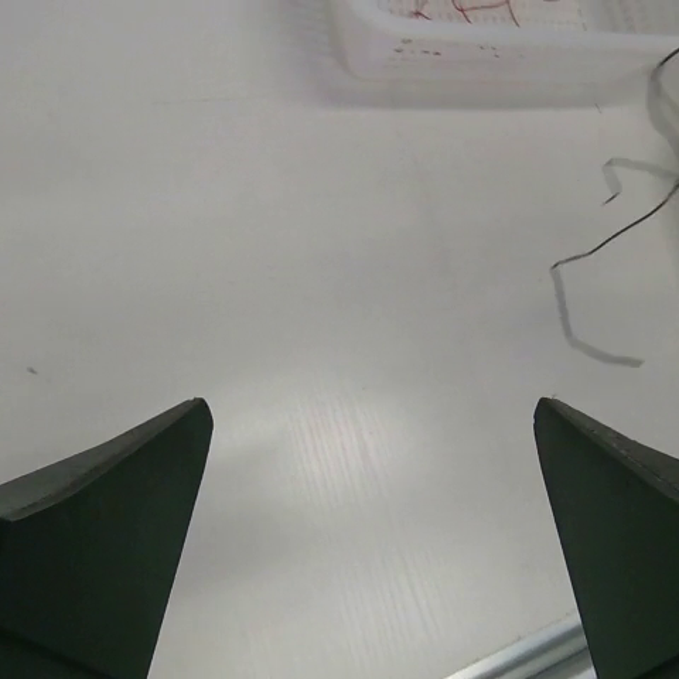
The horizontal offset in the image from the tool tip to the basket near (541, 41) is 127 millimetres right.
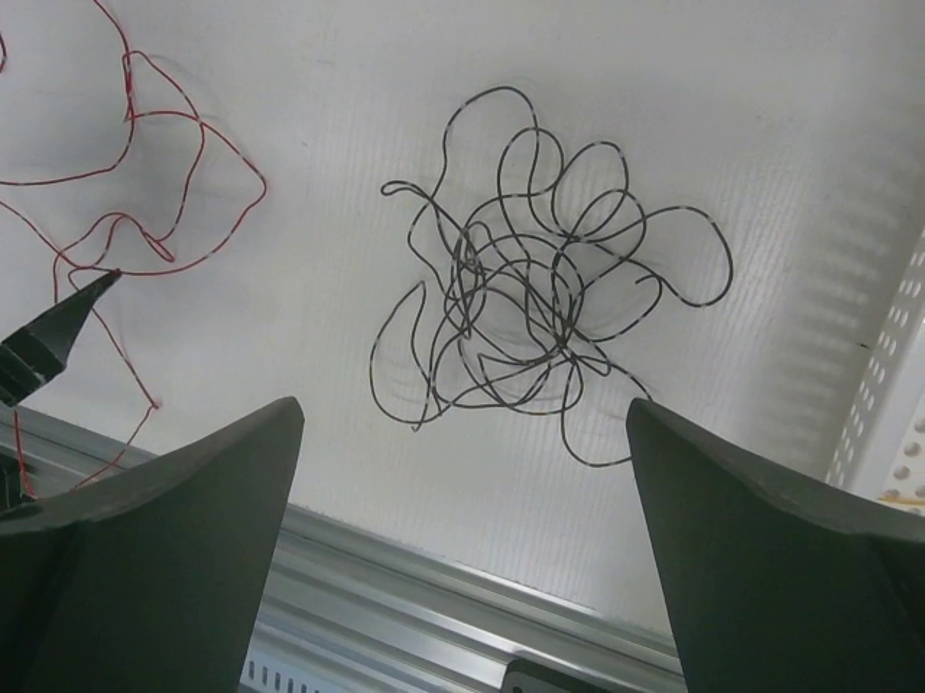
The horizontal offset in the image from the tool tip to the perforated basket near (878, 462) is 164 millimetres right.
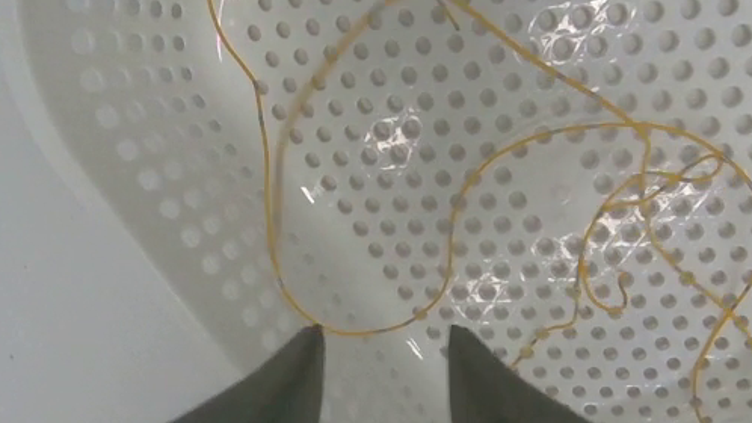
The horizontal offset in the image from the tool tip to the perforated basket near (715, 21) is 119 millimetres right.
